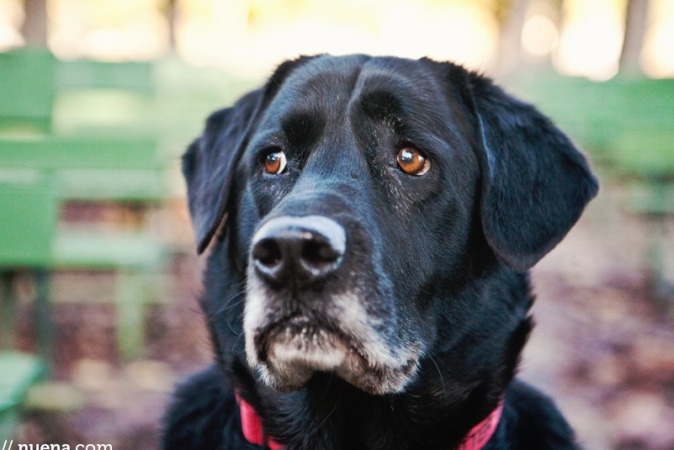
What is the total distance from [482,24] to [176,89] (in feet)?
67.2

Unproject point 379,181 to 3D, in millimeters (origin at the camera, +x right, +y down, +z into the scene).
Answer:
(147, -153, 2019)

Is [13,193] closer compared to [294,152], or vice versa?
[294,152]

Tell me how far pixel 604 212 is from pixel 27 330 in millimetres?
8978

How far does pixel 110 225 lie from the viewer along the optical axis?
768cm

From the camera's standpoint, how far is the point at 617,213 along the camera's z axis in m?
10.1

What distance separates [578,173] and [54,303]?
16.0ft

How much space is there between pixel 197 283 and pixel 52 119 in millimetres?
3222

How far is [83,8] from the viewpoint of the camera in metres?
16.8

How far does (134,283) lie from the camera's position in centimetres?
464

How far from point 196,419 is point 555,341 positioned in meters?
3.89

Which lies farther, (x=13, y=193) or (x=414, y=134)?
(x=13, y=193)

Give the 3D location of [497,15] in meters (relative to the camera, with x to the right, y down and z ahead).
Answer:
(5.52, -7.20, 19.86)

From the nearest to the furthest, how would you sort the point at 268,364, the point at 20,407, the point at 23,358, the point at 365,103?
the point at 268,364, the point at 365,103, the point at 23,358, the point at 20,407

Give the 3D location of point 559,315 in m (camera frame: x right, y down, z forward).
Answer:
(2.30, 0.93, 5.94)

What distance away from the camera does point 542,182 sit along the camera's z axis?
6.91ft

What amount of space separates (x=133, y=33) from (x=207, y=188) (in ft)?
80.3

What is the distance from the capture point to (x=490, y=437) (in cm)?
201

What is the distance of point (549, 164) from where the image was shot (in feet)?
6.98

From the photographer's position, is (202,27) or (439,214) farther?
(202,27)

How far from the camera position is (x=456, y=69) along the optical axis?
2306 millimetres

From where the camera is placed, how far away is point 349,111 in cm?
213

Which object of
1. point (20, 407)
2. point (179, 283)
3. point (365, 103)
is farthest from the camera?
point (179, 283)
